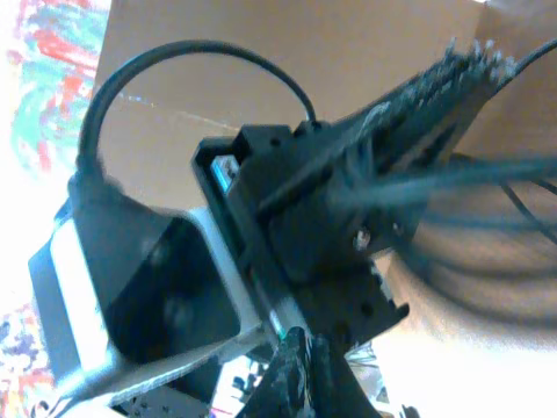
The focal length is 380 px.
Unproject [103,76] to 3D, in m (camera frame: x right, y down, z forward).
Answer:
(-0.374, -0.287, 0.845)

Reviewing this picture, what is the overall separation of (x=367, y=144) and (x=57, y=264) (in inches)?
3.43

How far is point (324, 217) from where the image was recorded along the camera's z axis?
120 millimetres

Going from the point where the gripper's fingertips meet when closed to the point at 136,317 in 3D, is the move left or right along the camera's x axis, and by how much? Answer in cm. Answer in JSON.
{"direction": "left", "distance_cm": 4.2}

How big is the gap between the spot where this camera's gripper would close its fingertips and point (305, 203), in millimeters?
47

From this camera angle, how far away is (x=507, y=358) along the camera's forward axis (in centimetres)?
41.2

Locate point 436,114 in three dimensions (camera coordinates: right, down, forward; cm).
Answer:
(4.4, -2.6, 10.1)

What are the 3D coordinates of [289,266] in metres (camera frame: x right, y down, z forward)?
(0.004, 0.020, 0.129)

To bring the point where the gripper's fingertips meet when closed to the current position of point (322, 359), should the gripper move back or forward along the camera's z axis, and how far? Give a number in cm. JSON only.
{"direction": "back", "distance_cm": 2.0}

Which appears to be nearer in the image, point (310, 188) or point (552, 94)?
point (310, 188)

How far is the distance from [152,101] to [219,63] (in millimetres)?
171

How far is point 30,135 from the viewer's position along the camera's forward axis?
2418 millimetres

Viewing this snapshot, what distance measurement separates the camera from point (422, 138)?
10.4cm

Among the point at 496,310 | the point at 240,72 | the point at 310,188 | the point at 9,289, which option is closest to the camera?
the point at 310,188

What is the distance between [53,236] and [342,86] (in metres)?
0.78

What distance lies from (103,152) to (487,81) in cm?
90.5

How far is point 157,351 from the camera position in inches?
3.65

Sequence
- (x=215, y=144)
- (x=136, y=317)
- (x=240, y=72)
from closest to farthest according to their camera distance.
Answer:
(x=136, y=317), (x=215, y=144), (x=240, y=72)

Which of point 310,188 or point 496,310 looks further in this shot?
point 496,310

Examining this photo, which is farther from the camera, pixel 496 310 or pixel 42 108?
pixel 42 108

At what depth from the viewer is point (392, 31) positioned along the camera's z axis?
2.522 feet

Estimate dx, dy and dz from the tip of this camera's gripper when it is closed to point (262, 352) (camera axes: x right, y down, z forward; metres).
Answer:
(-0.016, 0.040, 0.103)

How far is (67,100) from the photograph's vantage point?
235.3cm

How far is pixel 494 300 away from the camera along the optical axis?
465mm

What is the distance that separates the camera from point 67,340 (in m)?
0.09

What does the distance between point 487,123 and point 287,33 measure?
0.44 m

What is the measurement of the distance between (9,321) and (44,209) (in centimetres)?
87.3
